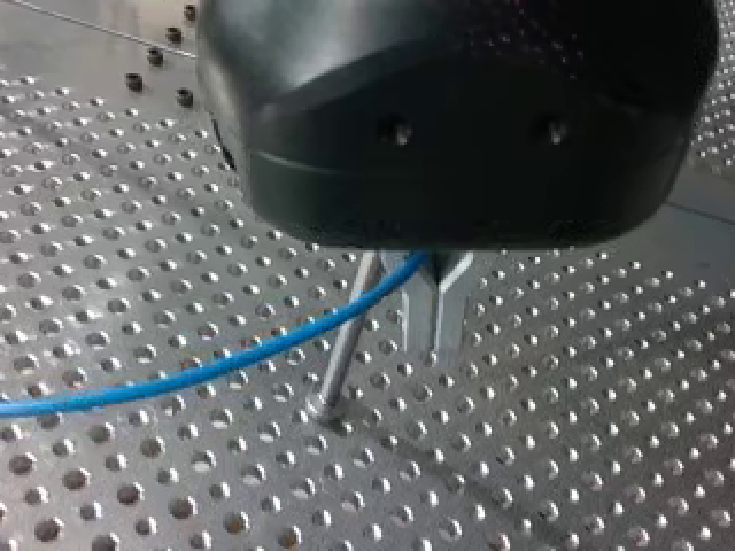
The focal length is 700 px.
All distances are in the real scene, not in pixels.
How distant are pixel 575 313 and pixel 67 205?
26.1 centimetres

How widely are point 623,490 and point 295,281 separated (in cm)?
17.6

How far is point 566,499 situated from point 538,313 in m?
0.10

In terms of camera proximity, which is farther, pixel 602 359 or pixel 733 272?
pixel 733 272

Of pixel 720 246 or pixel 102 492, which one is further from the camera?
pixel 720 246

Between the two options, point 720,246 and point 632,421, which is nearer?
point 632,421

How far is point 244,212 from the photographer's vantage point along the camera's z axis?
36.4 centimetres

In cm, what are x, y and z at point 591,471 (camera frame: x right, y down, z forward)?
(9.8, 8.6, 30.3)

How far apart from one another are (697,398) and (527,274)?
10.4 centimetres

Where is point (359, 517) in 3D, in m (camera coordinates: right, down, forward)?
(-0.003, 0.093, 0.266)

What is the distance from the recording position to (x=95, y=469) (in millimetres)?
258

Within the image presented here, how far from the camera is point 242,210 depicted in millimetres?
365

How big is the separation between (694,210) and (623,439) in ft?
0.67

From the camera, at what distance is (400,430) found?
297 millimetres

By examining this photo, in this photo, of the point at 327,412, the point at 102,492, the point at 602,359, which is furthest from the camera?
the point at 602,359

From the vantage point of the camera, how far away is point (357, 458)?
0.946ft

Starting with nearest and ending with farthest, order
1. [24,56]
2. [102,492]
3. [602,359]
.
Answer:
[102,492]
[602,359]
[24,56]

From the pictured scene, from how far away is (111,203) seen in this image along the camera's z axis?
349mm

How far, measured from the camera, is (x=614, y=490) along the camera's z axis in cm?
29.9

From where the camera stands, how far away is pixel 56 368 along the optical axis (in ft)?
0.93

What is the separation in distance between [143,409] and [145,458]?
2.1 cm

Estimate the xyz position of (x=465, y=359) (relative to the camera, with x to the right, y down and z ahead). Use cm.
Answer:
(4.6, 4.0, 32.9)

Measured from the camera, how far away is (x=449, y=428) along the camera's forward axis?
30.2 centimetres
